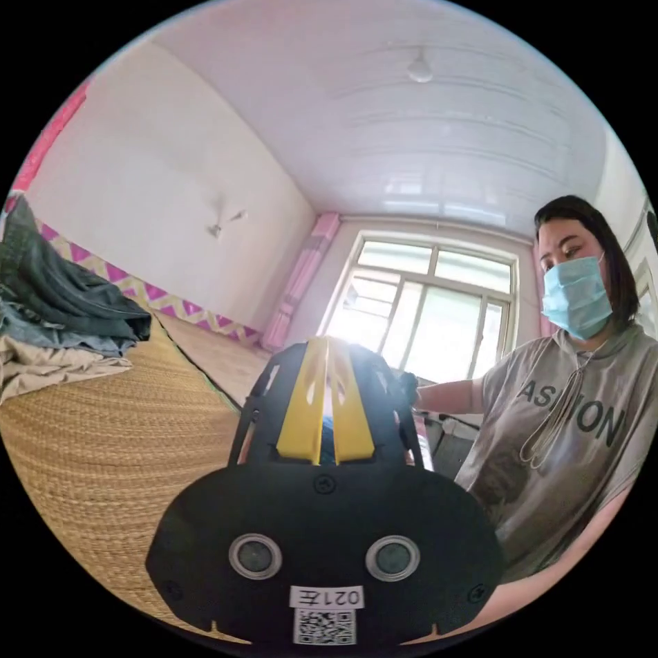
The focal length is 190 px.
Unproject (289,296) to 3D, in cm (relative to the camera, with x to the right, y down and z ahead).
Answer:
(-54.9, -46.4, 268.4)

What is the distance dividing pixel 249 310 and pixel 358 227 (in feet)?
6.690

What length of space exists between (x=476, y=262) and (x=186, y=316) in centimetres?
364.3

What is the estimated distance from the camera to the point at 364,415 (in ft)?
0.238

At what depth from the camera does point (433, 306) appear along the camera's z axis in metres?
2.146

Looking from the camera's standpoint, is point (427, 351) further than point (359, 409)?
Yes

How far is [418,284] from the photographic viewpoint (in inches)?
90.49

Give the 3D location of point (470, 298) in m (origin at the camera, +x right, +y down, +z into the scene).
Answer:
(1.706, -0.385, 1.964)

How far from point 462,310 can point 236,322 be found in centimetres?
286.2

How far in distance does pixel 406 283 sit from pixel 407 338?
28.75 inches

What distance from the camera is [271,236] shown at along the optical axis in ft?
8.333

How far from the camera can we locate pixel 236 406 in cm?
59.0

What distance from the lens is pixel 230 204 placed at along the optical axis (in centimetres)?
195.8

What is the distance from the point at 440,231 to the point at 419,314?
1171 mm

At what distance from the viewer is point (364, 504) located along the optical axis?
0.039 metres

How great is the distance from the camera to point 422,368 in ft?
6.538

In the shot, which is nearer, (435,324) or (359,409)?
(359,409)

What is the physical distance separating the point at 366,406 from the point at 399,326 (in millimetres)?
2334

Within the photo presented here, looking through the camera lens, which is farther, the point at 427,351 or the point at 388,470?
the point at 427,351

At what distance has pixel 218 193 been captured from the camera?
1.797 m

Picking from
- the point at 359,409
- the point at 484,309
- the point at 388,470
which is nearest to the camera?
the point at 388,470

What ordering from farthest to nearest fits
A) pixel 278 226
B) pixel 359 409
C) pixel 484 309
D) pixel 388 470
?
pixel 278 226 > pixel 484 309 > pixel 359 409 > pixel 388 470

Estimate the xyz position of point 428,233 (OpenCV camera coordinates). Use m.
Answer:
(1.291, -1.254, 2.179)
